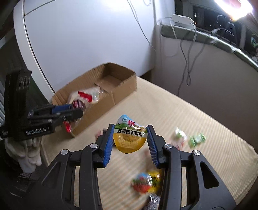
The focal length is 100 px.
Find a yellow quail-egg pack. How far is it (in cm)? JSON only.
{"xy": [129, 137], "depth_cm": 10.4}
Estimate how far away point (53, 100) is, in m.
0.26
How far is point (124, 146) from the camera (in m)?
0.10
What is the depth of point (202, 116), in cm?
22.8
